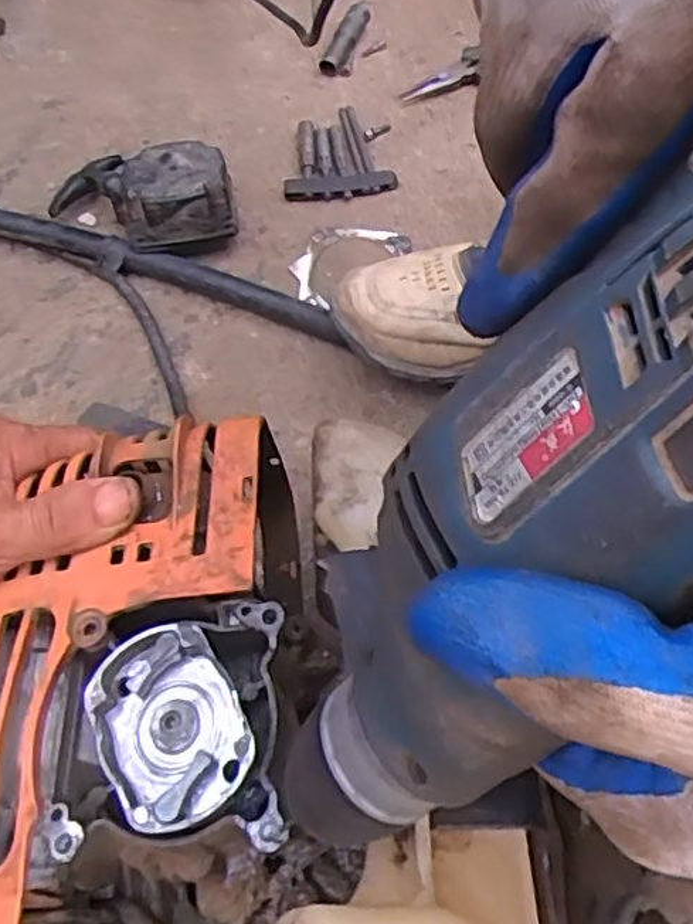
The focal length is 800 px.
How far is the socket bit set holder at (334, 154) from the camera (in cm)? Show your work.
Opposite edges: (284, 182), (398, 182)
Actual span ≈ 9.6 cm
Span in pixels = 398 − 284 = 114 px
Distance from the camera = focal length × actual span / span in pixels = 800 × 9.6 / 114 = 67.4 cm
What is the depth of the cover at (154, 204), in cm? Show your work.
Opposite edges: (48, 214), (231, 189)
Actual span ≈ 14.5 cm
Span in pixels = √((231 − 48)² + (214 − 189)²) = 185 px
Distance from the camera = focal length × actual span / span in pixels = 800 × 14.5 / 185 = 62.7 cm
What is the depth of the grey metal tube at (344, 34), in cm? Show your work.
Opposite edges: (362, 0), (329, 76)
Actual span ≈ 7.7 cm
Span in pixels = √((362 − 329)² + (76 − 0)²) = 83 px
Distance from the camera = focal length × actual span / span in pixels = 800 × 7.7 / 83 = 74.2 cm
